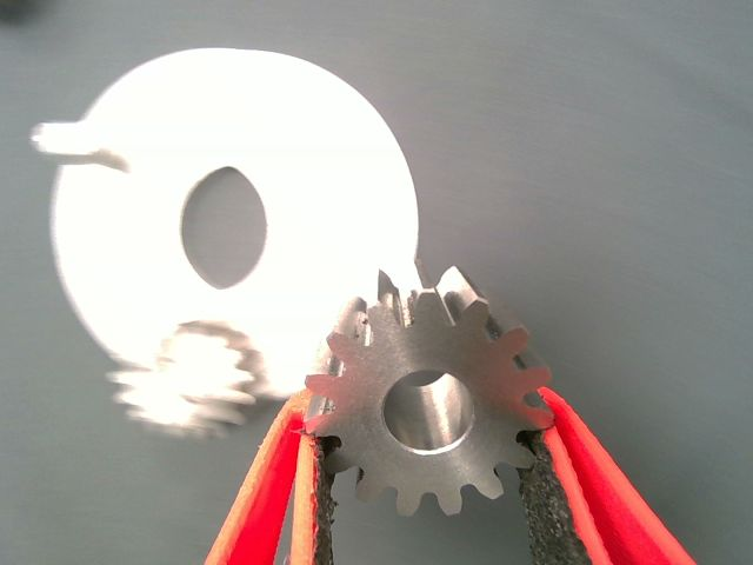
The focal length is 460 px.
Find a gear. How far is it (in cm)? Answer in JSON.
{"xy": [432, 394], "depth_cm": 8.7}
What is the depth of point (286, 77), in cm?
17.2
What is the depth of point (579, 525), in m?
0.062
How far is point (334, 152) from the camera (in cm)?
17.1
